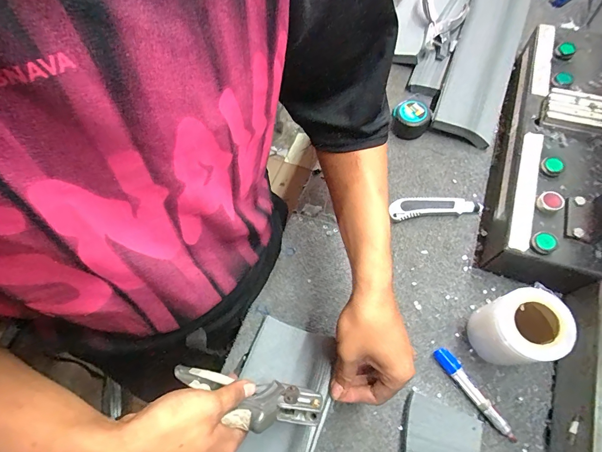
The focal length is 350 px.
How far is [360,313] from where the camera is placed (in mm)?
346

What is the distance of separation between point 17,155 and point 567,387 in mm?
588

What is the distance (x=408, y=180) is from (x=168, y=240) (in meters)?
0.419

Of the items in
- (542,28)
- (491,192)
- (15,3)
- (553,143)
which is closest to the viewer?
(15,3)

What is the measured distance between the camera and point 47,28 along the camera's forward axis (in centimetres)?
16.0

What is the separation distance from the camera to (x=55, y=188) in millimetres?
205

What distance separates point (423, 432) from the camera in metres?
0.417

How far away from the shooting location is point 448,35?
68.2 cm

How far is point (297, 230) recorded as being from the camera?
562mm

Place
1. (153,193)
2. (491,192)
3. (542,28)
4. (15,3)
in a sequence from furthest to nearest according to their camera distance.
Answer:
(542,28), (491,192), (153,193), (15,3)

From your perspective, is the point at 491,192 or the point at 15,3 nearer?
the point at 15,3

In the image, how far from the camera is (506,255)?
47.4 cm

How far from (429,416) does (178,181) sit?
404mm

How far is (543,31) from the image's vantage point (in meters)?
0.622

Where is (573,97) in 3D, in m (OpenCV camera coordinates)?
(0.391, -0.184, 0.496)

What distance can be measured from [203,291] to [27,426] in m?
0.158

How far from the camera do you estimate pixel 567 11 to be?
77.7 centimetres

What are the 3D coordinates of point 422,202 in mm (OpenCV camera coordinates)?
(194, -37, 552)

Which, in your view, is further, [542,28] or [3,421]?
[542,28]

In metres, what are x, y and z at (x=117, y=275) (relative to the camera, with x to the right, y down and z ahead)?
(-0.137, 0.037, 0.258)

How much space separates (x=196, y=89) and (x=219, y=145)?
48 mm

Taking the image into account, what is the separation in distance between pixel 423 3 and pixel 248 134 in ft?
2.036

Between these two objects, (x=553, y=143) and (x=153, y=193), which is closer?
(x=153, y=193)
